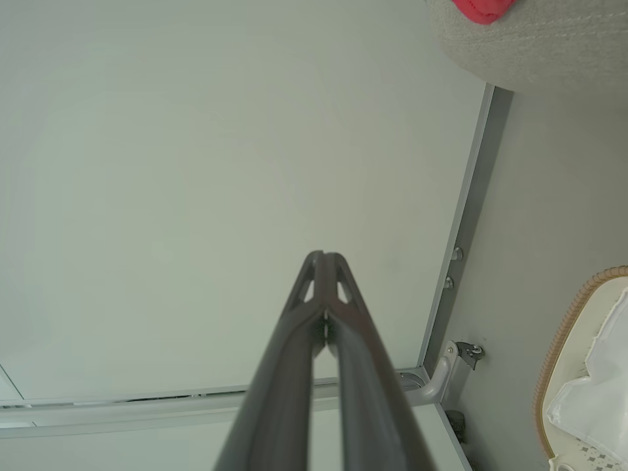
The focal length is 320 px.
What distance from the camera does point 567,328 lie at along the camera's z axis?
38.0cm

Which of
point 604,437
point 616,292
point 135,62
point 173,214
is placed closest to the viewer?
point 616,292

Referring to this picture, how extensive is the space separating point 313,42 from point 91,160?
46.7 centimetres

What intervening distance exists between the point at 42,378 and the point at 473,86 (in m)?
1.27

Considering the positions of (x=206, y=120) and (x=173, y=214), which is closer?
(x=206, y=120)

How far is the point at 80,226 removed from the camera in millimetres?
660

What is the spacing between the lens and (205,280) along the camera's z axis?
2.488 feet

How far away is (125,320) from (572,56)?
0.93 meters

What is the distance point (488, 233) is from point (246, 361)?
71.4 cm

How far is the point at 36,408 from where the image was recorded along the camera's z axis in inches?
31.93

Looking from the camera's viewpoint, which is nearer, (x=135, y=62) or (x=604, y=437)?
(x=604, y=437)

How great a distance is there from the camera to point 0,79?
1.716ft

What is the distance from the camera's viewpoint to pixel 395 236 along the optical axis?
0.76 m

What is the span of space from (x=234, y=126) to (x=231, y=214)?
0.18 metres

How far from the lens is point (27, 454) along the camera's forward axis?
0.71 m

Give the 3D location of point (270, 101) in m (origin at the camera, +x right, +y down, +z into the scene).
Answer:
(-0.080, -0.248, 0.593)

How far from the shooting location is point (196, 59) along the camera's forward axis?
0.55 metres

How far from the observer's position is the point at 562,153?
544 millimetres

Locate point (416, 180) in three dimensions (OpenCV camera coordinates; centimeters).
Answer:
(22.1, -11.8, 69.2)

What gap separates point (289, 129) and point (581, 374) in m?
0.59

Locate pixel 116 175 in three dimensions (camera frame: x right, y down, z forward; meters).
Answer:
(-0.385, -0.117, 0.622)

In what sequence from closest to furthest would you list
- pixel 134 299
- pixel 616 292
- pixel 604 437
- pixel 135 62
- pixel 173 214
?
pixel 616 292 → pixel 604 437 → pixel 135 62 → pixel 173 214 → pixel 134 299

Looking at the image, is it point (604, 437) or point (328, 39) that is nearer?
point (604, 437)
